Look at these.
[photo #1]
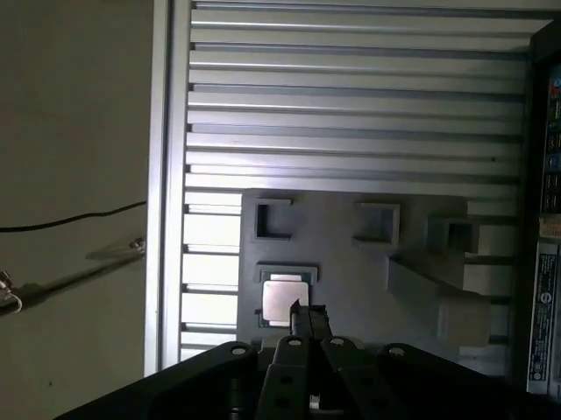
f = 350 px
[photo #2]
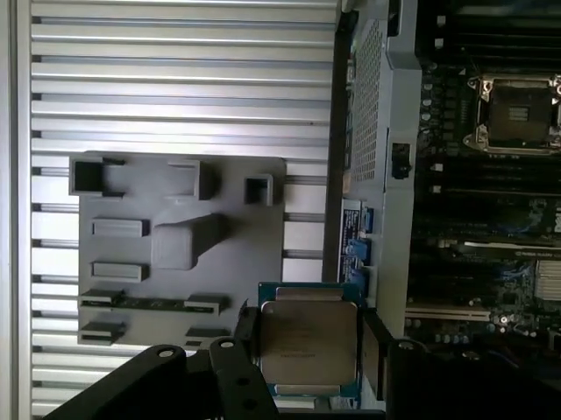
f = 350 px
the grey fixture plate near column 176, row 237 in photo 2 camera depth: 8.9 in
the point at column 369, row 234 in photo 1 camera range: 13.1 in
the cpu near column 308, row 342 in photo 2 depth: 6.1 in
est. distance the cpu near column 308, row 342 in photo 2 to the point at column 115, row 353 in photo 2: 12.6 in
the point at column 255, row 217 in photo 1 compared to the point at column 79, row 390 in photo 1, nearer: The point at column 255, row 217 in photo 1
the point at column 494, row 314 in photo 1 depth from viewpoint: 13.4 in
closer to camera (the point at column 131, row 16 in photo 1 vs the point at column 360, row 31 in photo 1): The point at column 360, row 31 in photo 1
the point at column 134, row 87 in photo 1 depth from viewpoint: 44.9 in
